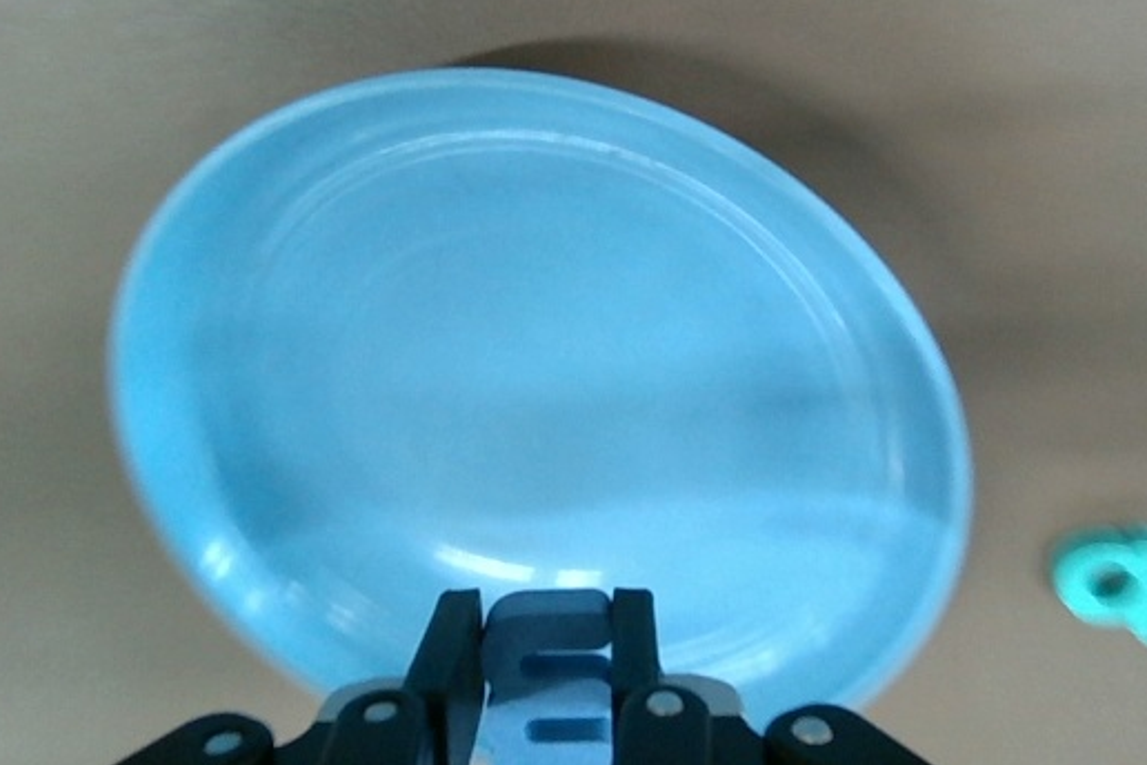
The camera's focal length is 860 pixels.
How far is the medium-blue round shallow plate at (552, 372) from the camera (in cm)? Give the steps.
Real span ~ 18.5 cm
Edges: (111, 356), (964, 425)
Span in pixels = sqrt((964 - 111)**2 + (425 - 356)**2) = 856 px
Distance from the camera = focal length * real span / span in pixels = 860 * 18.5 / 856 = 18.6 cm
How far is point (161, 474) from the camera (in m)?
0.214
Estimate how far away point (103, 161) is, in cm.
20.0
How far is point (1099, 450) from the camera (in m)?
0.196
